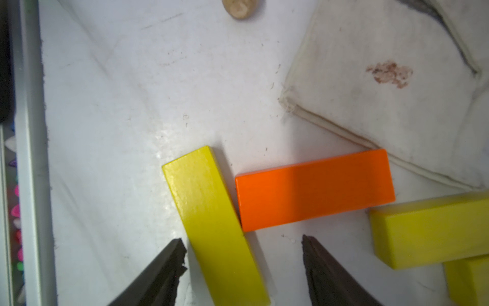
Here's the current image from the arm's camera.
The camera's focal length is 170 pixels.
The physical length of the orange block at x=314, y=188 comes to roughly 3.5 in.
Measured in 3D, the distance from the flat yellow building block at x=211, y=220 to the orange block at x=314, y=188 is 2.4 in.
